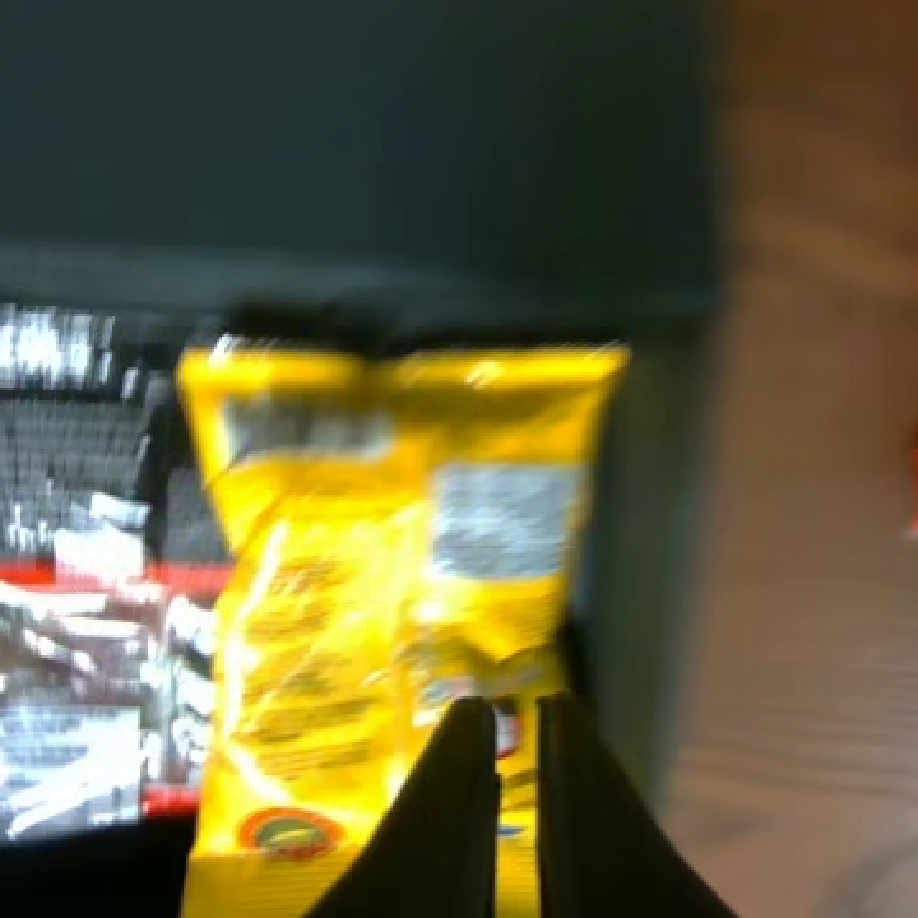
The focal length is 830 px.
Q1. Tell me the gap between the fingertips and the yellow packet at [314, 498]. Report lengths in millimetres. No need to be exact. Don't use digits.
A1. one hundred eighteen millimetres

